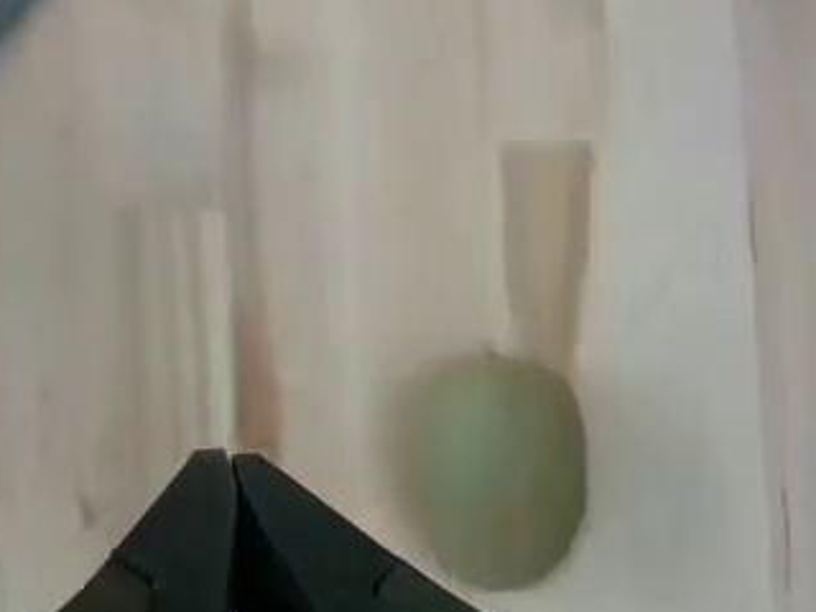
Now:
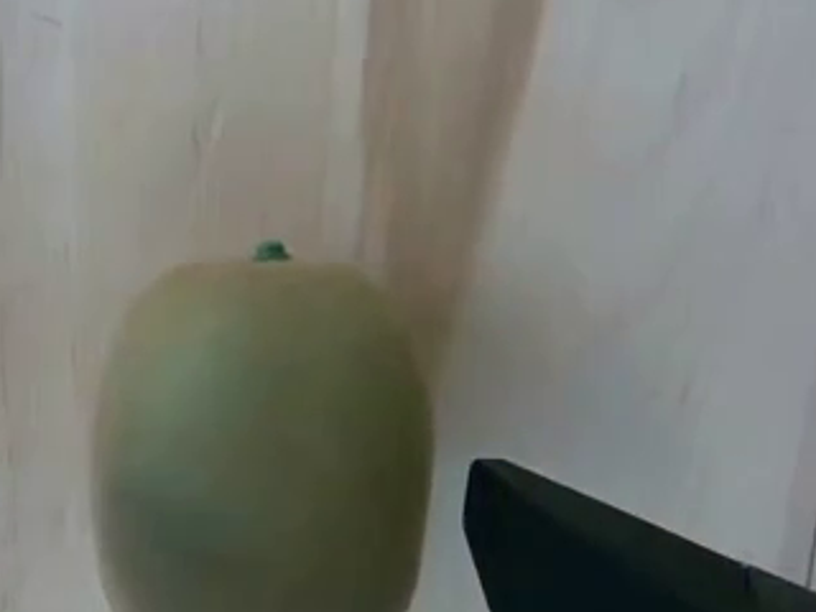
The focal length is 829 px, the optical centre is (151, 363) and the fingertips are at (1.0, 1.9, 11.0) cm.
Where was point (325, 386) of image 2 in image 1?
[543, 425]
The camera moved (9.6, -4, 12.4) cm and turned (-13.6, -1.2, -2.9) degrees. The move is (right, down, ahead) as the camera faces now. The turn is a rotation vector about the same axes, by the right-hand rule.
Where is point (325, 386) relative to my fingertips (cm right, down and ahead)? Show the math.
Match in image 1: (543, 425)
Lens distortion: small
With the camera's turn undone = (543, 425) rotated by (13.6, 1.2, 2.9) degrees = (569, 247)
Disparity in x = 569 - 325 = 244 px
Pixels from centre = 569 - 151 = 418 px
Depth = (focal length * move right - pixels from centre * move ahead) / disparity = (829 * 9.6 - 418 * 12.4) / 244 = (7958.4 - 5183.2) / 244 = 2775.2 / 244 = 11.4 cm
Right of the camera = (x - centre x) * depth / focal length = (325 - 151) * 11.4 / 829 = 2.4 cm
Down from the camera = (y - centre y) * depth / focal length = (386 - 363) * 11.4 / 829 = 0.3 cm
Offset = (right, down, depth) - fingertips = (2.4, 0.3, 11.4) - (1.0, 1.9, 11.0) = (1.4, -1.6, 0.4) cm
Would closing now pinch that exact spot? maybe
